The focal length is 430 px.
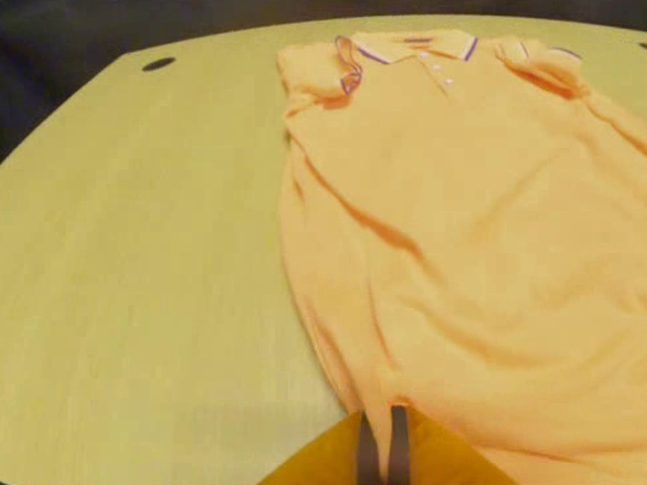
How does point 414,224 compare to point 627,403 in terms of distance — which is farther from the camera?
point 414,224

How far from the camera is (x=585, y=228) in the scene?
0.227 metres

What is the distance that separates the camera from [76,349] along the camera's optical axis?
0.218 m

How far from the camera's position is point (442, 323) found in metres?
0.199

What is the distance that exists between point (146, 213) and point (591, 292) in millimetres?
311

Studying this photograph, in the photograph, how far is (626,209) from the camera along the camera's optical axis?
0.765ft

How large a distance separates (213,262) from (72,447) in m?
0.156

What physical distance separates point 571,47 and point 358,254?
0.572 meters

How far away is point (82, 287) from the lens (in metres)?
0.255

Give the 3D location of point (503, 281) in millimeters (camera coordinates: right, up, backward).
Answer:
(97, -24, -211)

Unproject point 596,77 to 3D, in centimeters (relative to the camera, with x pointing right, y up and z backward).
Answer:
(34.0, 24.1, -41.2)

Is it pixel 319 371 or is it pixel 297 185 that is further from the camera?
pixel 297 185

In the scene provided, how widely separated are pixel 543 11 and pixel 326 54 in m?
0.523

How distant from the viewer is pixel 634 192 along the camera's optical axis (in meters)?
0.242

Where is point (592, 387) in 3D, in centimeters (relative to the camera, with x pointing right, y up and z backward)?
(12.5, -8.1, -15.9)

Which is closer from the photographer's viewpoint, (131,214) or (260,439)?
(260,439)

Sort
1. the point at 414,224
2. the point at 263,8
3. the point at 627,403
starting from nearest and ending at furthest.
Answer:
the point at 627,403 → the point at 414,224 → the point at 263,8

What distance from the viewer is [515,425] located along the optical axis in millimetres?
157

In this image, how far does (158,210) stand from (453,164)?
22.8cm

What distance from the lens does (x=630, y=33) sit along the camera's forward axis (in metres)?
0.585

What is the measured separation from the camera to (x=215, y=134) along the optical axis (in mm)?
386

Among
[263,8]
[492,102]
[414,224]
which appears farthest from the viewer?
[263,8]

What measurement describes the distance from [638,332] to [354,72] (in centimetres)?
40.0
